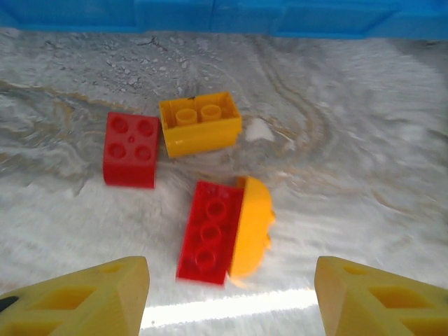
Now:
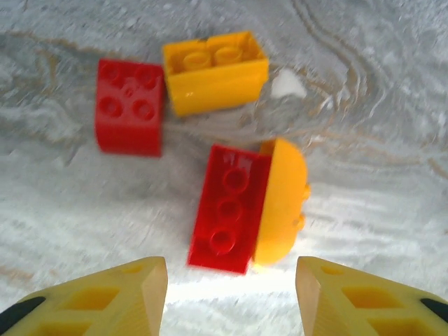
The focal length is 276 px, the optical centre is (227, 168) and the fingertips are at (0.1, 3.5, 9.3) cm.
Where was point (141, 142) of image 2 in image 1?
[140, 178]
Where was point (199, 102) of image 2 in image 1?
[187, 146]
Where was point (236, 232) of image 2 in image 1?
[217, 251]
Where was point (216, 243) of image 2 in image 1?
[200, 260]
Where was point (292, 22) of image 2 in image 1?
[262, 82]
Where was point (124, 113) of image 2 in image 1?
[126, 155]
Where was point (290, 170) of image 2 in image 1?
[258, 201]
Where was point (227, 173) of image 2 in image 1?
[209, 203]
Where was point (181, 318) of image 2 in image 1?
[169, 326]
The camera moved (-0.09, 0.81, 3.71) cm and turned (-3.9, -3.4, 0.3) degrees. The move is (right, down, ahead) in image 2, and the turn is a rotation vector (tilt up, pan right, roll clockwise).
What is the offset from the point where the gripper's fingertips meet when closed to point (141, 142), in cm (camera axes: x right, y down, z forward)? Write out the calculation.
Same point in image 1: (140, 178)
Lens distortion: small
Corrected for the turn = (140, 178) rotated by (3.9, 3.4, -0.3) degrees = (158, 160)
Parallax in y = 160 - 142 = 18 px
Pixels from centre = 160 - 168 = -8 px
Depth = (focal length · move down - pixels from centre · move ahead) / parallax = (276 · 0.81 - (-8) · 3.71) / 18 = (223.56 - (-29.68)) / 18 = 253.24 / 18 = 14.1 cm
Right of the camera = (x - centre x) · depth / focal length = (141 - 227) · 14.1 / 276 = -4.4 cm
Down from the camera = (y - centre y) · depth / focal length = (142 - 168) · 14.1 / 276 = -1.3 cm
Offset = (right, down, depth) - fingertips = (-4.4, -1.3, 14.1) - (0.1, 3.5, 9.3) = (-4.5, -4.8, 4.8) cm
Between the fingers? no
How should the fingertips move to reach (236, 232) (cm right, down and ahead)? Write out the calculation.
Same point in image 1: (217, 251)
Lens distortion: small
Corrected for the turn = (217, 251) rotated by (3.9, 3.4, -0.3) degrees = (234, 231)
Parallax in x = 234 - 236 = -2 px, too small to triangulate
Depth by eye ≈ 14.1 cm
Right of the camera = (x - centre x) · depth / focal length = (236 - 227) · 14.1 / 276 = 0.5 cm
Down from the camera = (y - centre y) · depth / focal length = (232 - 168) · 14.1 / 276 = 3.3 cm
Offset = (right, down, depth) - fingertips = (0.5, 3.3, 14.1) - (0.1, 3.5, 9.3) = (0.4, -0.2, 4.8) cm
Between the fingers? no
